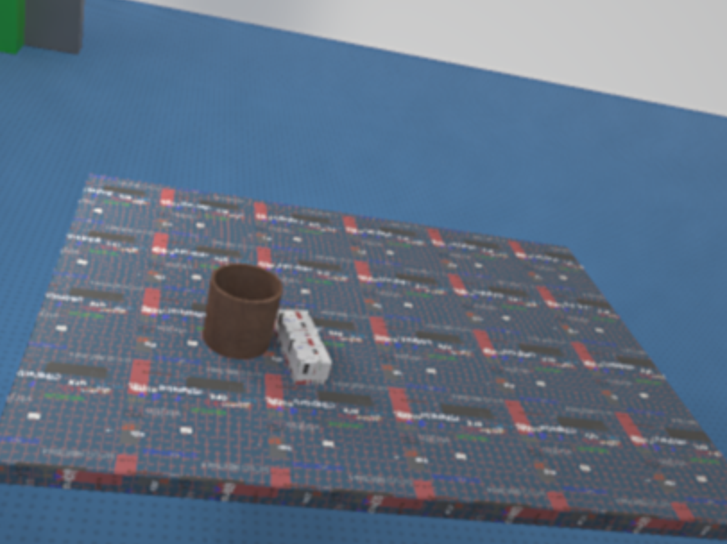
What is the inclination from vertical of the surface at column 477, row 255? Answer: around 90°
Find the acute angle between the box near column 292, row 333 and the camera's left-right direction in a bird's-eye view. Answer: around 70°
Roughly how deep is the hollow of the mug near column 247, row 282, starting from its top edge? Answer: around 8 cm
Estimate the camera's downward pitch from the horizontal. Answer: around 29°
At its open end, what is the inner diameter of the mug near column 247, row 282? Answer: around 8 cm
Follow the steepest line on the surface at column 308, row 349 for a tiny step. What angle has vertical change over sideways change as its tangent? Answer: around 1°
